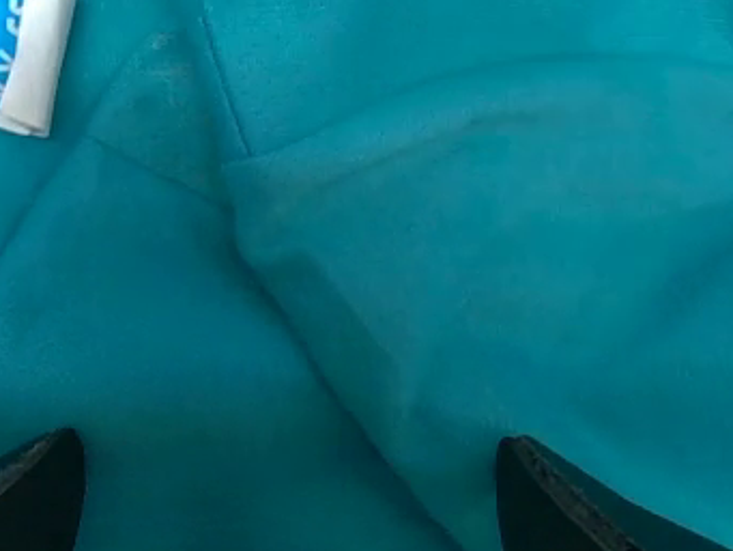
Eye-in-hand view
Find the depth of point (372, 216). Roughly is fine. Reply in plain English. The distance from the camera to point (372, 216) is 6 inches.
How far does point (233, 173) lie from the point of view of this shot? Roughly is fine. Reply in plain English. The camera is separated from point (233, 173) by 6 inches.
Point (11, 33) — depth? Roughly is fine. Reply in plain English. In camera coordinates, point (11, 33) has a depth of 6 inches.
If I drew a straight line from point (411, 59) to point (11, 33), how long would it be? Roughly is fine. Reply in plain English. Between point (411, 59) and point (11, 33), the distance is 3 inches.
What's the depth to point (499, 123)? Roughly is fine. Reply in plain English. From the look of it, point (499, 123) is 6 inches from the camera.
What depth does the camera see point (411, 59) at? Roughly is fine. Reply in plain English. From the viewpoint of this photo, point (411, 59) is 6 inches away.
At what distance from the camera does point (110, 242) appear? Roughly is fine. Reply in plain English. Along the camera's viewing axis, point (110, 242) is 6 inches out.
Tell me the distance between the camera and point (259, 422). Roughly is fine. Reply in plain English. Along the camera's viewing axis, point (259, 422) is 6 inches out.
